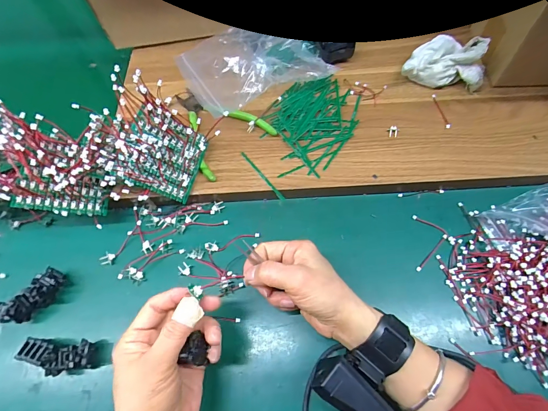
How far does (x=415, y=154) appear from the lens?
391 mm

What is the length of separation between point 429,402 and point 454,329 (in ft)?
0.326

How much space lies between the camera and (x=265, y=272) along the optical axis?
10.84 inches

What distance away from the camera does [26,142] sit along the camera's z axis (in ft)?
1.185

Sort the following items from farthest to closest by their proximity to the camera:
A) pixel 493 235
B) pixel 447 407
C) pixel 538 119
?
pixel 538 119
pixel 493 235
pixel 447 407

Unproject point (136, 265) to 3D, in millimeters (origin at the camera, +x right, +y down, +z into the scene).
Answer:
(-157, 69, 389)

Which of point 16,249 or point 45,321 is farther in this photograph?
point 16,249

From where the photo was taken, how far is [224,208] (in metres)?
0.410

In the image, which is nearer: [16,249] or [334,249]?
[334,249]

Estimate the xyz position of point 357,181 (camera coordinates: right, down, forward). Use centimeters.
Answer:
(10.1, -2.9, 38.0)

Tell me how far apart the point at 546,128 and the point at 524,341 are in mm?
275

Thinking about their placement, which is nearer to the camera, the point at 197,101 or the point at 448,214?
the point at 448,214

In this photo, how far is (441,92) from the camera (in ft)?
1.385

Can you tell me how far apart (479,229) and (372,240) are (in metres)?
0.129

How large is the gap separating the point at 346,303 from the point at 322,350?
8.6 cm

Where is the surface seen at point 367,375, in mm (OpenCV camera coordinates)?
(80, 146, 271)

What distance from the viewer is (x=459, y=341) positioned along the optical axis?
1.067 ft

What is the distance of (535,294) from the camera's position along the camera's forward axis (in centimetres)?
31.3

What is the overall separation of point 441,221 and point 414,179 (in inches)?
2.45

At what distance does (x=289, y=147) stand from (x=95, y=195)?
0.753 ft

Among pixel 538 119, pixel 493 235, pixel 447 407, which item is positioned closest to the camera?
pixel 447 407

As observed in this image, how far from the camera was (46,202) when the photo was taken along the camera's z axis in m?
0.362

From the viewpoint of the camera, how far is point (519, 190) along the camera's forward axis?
38.0cm
